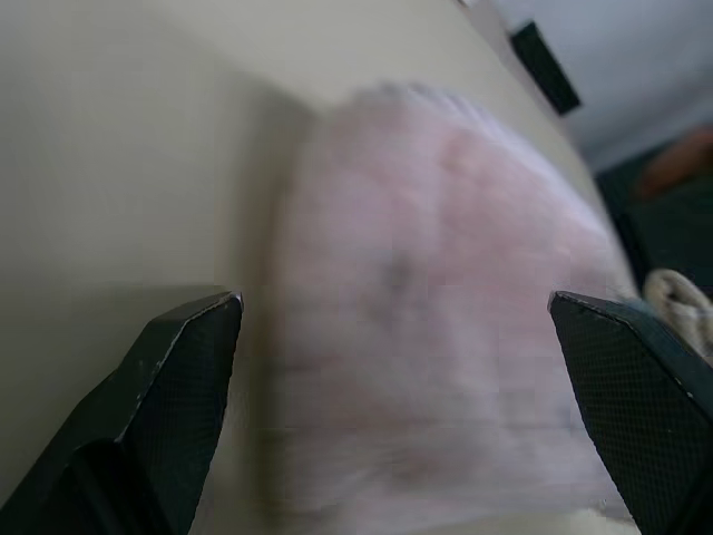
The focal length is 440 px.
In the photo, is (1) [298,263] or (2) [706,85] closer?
(1) [298,263]

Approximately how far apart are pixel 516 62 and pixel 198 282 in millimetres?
662

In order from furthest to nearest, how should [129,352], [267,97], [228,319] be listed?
[267,97] → [228,319] → [129,352]

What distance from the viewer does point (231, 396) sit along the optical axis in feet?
0.290

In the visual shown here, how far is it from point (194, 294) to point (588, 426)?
85mm

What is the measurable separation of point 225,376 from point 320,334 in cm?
2.1

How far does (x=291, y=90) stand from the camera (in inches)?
5.52

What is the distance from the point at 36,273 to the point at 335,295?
0.057m

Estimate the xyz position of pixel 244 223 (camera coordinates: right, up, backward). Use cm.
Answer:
(-2.7, 1.1, -10.7)

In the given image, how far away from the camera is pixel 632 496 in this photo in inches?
2.82

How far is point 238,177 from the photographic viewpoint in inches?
4.43

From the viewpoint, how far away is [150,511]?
6.1 centimetres

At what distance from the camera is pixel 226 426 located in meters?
0.086

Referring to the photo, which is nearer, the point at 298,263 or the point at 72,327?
the point at 72,327

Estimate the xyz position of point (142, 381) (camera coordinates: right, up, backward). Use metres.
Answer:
(-0.030, -0.016, -0.062)

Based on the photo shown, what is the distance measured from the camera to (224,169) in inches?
4.39

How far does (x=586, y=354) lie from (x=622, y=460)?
21mm

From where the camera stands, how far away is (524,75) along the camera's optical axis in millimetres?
631

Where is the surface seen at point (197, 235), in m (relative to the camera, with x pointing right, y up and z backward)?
(-0.036, 0.008, -0.100)

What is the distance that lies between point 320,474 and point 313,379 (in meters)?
0.018

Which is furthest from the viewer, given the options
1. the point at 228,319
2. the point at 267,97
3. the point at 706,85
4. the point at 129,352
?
the point at 706,85

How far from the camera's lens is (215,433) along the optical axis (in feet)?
0.261
